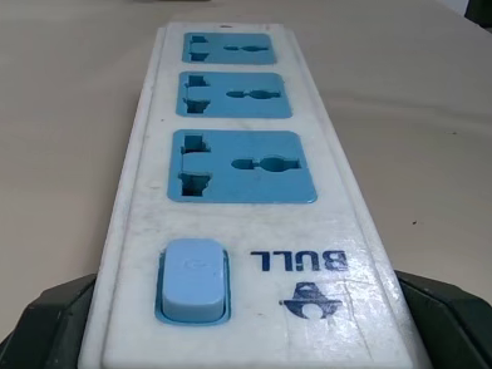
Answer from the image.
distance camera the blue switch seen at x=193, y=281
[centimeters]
8.4 cm
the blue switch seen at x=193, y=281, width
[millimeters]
12 mm
